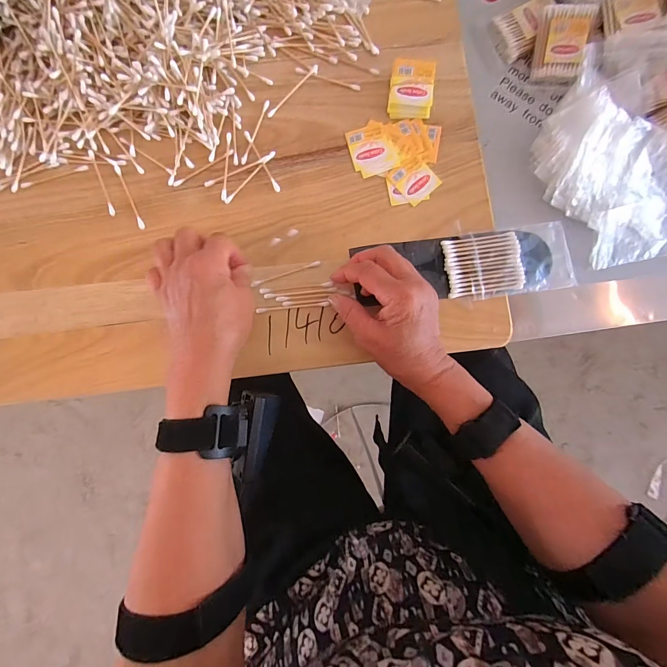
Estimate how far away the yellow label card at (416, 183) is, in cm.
35.3
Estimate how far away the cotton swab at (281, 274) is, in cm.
34.5
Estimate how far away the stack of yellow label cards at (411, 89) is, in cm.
35.4
